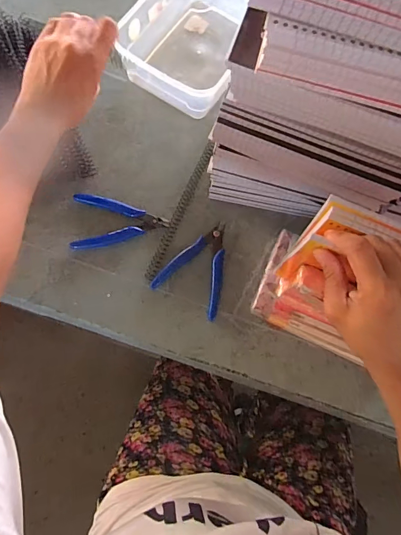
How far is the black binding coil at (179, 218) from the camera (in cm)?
50.4
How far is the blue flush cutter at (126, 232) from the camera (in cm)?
49.7
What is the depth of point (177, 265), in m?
0.477
